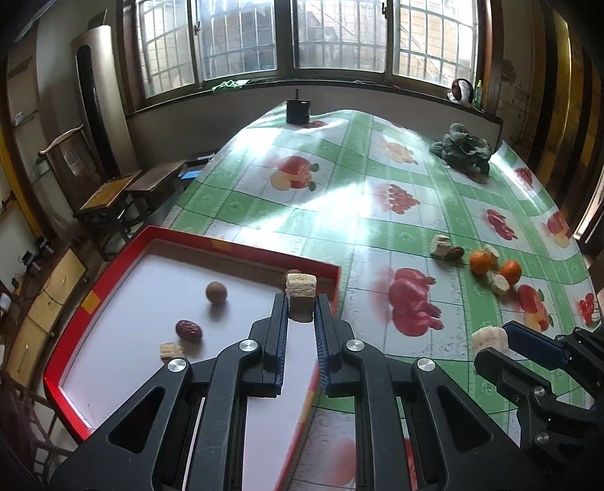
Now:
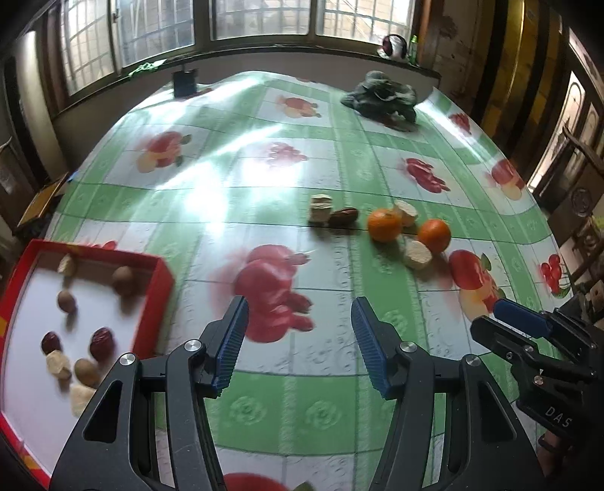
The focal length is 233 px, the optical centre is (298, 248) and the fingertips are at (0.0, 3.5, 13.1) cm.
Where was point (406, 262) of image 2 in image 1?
[493, 289]
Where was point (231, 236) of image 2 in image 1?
[378, 258]
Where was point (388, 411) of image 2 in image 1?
[485, 387]
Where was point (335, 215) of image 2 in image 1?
[451, 252]
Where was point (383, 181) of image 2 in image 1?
[474, 228]
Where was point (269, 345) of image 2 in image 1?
[417, 337]
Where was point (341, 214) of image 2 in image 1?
[454, 251]
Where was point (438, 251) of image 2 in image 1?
[512, 284]
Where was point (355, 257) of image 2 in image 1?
[463, 283]
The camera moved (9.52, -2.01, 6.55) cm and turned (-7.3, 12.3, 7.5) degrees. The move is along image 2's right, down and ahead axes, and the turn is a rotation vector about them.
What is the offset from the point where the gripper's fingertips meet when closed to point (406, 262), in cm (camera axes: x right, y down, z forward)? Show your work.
Match in image 1: (493, 289)
Lens distortion: too large to triangulate
Depth ≈ 19.2 cm
Right of the camera ≈ 9.6 cm
Down from the camera ≈ 1.3 cm
Offset = (right, down, depth) - fingertips = (9.6, 1.3, 19.2) - (0.0, 3.5, 13.1) = (9.6, -2.2, 6.1) cm
Between the fingers? no
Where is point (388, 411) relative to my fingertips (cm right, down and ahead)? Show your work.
Match in image 1: (485, 387)
Lens distortion: too large to triangulate
Depth ≈ 12.0 cm
Right of the camera ≈ 6.0 cm
Down from the camera ≈ 11.0 cm
Offset = (right, down, depth) - fingertips = (6.0, 11.0, 12.0) - (0.0, 3.5, 13.1) = (6.0, 7.5, -1.1) cm
Between the fingers? no
